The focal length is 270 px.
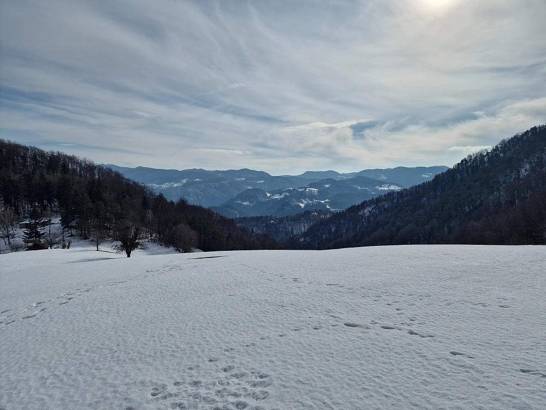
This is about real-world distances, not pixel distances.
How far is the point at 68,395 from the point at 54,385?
62cm

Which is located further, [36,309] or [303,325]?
[36,309]

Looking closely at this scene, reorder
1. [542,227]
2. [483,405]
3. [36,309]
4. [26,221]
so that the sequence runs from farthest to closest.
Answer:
[26,221] → [542,227] → [36,309] → [483,405]

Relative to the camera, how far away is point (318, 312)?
8.23m

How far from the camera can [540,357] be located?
5055mm

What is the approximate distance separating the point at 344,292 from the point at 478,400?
5937 millimetres

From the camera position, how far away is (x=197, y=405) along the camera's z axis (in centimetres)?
460

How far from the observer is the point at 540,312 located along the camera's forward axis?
700 centimetres

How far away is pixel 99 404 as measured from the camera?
15.7ft

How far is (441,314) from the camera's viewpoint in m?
7.41

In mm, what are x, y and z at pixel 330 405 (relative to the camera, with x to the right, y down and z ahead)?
(916, 3214, 4281)

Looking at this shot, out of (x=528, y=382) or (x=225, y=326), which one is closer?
(x=528, y=382)

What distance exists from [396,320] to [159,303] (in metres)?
8.39

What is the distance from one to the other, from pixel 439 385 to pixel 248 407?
3.25 m

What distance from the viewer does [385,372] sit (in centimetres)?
498

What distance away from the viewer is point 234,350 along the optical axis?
6.32 m

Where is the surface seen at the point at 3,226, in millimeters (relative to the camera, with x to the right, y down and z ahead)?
(-66911, 5220, 66188)

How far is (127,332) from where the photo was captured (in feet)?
25.7

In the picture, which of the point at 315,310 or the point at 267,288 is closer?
the point at 315,310

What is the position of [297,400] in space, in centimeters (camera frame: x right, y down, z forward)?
(41, 326, 445)

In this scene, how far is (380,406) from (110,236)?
84.0 metres

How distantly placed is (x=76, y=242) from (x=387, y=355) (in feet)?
274

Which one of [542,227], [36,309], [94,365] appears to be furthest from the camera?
[542,227]
